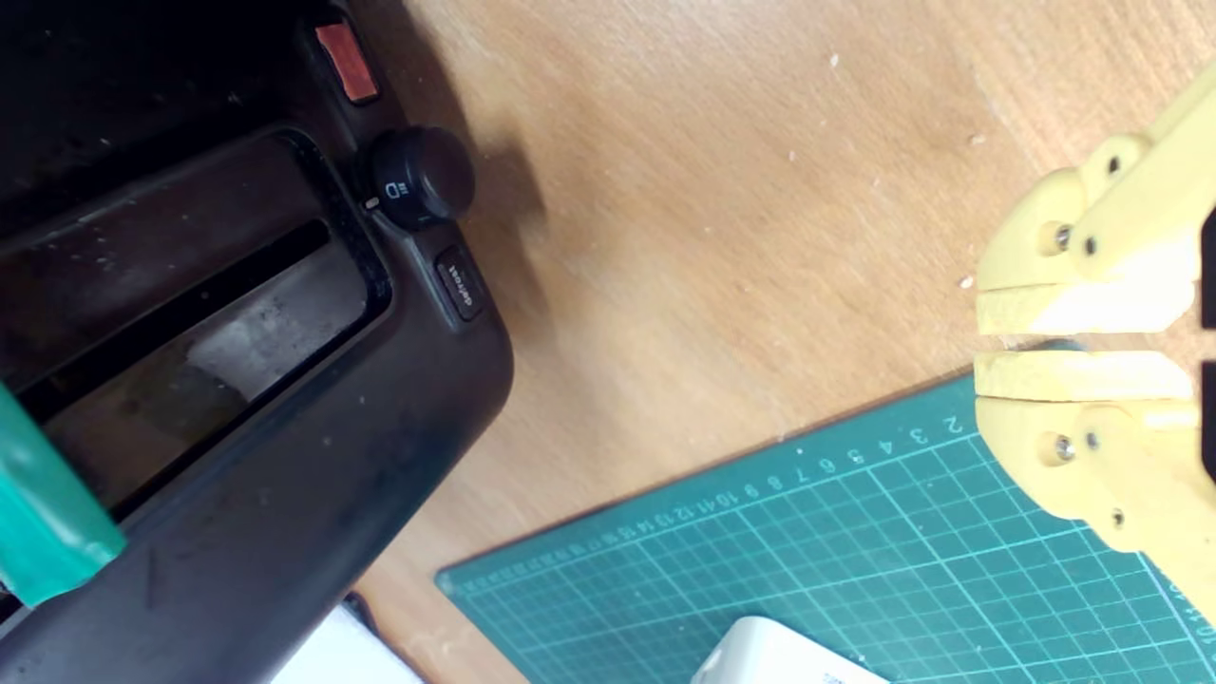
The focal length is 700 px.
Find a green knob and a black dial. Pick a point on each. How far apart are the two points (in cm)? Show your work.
Green knob: at (43, 503), depth: about 14.9 cm
Black dial: at (418, 177), depth: about 26.6 cm
Difference in the image plane: about 11.0 cm
Depth difference = 26.6 - 14.9 = 11.7 cm
Total distance = sqrt(difference in the image plane^2 + depth difference^2) = sqrt(11.0^2 + 11.7^2) = 16.1 cm
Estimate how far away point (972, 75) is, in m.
0.236
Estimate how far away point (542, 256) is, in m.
0.349
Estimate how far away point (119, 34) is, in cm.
20.5
